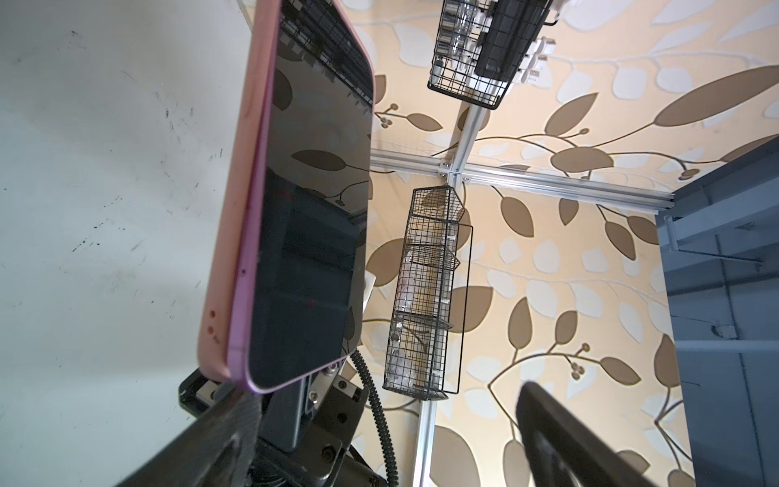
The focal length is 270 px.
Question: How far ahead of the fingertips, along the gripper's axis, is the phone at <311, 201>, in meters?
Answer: 0.039 meters

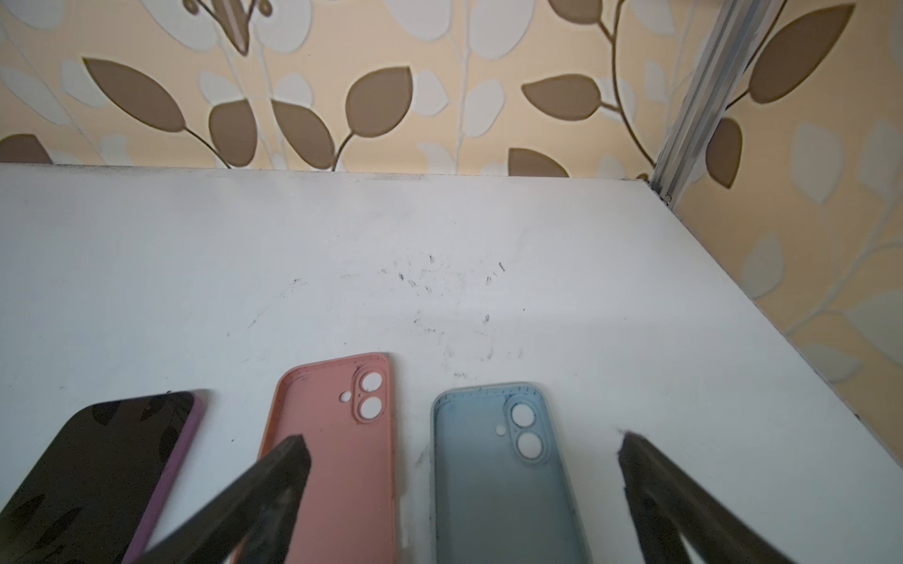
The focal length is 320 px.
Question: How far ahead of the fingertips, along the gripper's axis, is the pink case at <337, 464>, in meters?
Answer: 0.054 meters

